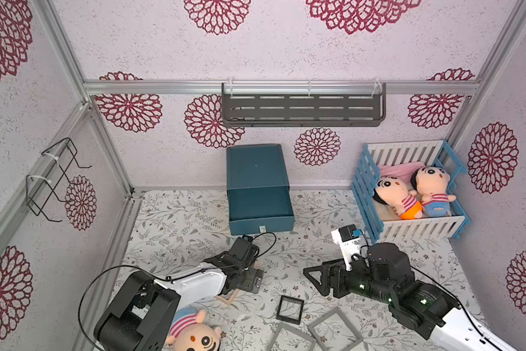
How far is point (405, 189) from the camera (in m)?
1.050
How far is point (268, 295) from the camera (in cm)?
95.6
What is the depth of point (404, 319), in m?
0.542
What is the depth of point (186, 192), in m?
1.235
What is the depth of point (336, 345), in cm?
86.2
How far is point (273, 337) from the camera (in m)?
0.865
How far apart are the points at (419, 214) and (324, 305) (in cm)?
43.9
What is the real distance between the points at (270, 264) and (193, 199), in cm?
40.9
